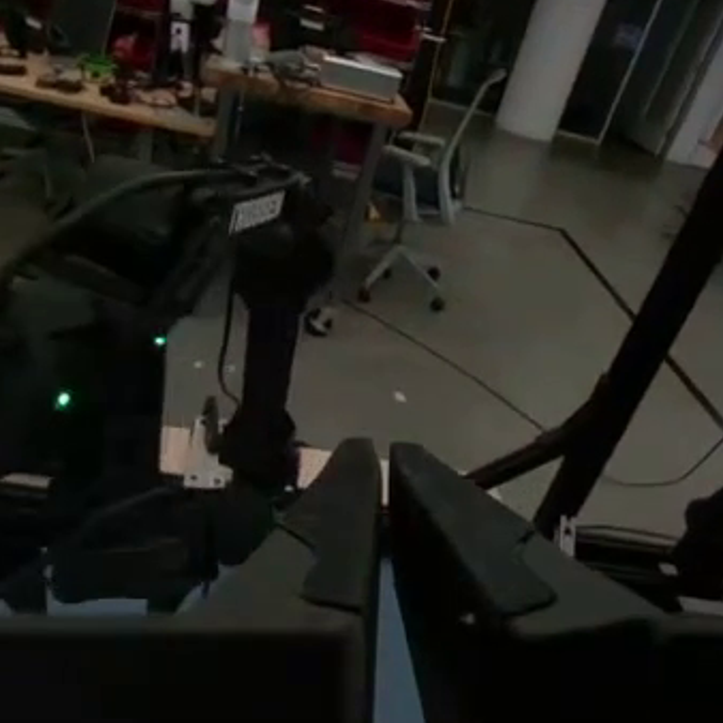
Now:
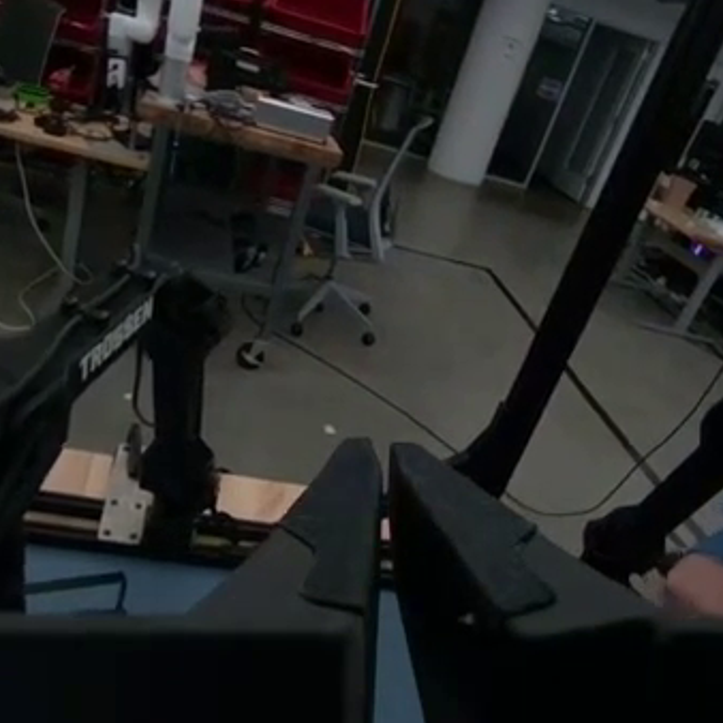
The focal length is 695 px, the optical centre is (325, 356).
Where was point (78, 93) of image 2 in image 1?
[141, 60]
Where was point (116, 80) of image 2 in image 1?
[180, 45]
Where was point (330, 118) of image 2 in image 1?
[398, 75]
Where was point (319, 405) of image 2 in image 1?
[390, 374]
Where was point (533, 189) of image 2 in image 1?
[608, 143]
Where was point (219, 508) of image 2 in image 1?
[299, 484]
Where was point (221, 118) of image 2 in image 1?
[286, 80]
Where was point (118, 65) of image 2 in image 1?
[181, 29]
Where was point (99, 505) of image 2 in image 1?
[179, 480]
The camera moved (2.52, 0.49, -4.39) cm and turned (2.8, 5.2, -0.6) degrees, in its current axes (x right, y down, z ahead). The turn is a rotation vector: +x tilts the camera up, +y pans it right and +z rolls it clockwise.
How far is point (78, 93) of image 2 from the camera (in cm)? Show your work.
Same point in image 1: (141, 60)
Lens distortion: small
Without the rotation = (141, 60) rotated by (-2.8, -5.2, 0.6) degrees = (79, 89)
Parallax in y = 89 − 93 = -4 px, too small to triangulate
Depth by eye ≈ 284.3 cm
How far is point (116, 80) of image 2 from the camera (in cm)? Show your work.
Same point in image 1: (180, 45)
Lens distortion: small
Without the rotation = (180, 45) rotated by (-2.8, -5.2, 0.6) degrees = (120, 77)
Parallax in x = 120 − 116 = 4 px, too small to triangulate
Depth by eye ≈ 247.5 cm
